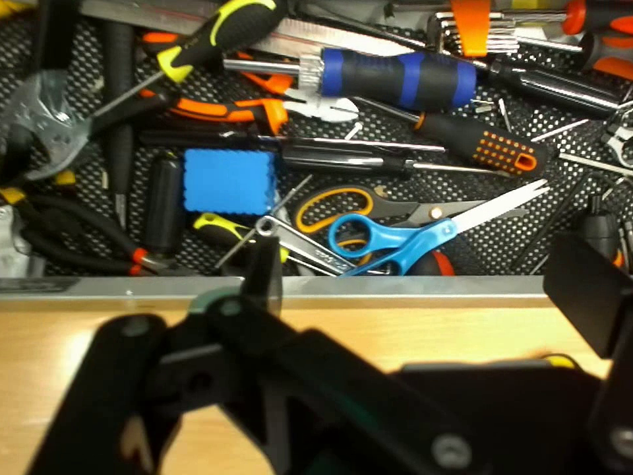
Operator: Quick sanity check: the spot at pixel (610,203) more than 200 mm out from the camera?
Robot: yes
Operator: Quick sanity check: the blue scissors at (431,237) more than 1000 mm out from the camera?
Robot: no
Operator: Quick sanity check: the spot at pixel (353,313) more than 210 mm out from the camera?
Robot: yes
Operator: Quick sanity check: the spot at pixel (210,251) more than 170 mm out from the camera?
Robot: yes
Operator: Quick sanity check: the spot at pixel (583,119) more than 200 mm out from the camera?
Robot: yes
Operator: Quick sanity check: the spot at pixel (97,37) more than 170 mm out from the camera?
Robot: yes
